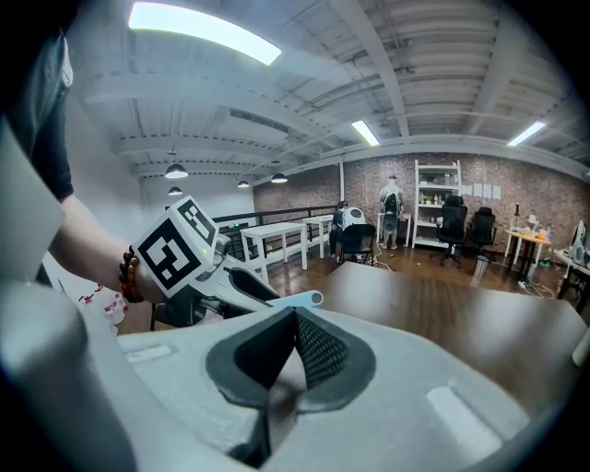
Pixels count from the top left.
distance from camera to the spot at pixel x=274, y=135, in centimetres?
The spot at pixel x=274, y=135 sits about 276.3 centimetres away.

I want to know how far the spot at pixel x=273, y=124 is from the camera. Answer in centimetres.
Approximately 243.6 centimetres.

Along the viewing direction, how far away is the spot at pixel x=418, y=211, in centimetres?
I'd say 287.5 centimetres.

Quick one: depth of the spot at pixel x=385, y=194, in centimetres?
Maybe 279.9 centimetres.

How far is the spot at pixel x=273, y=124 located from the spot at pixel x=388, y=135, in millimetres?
It's about 2977 millimetres.

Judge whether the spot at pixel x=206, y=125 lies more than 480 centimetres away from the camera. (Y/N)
N

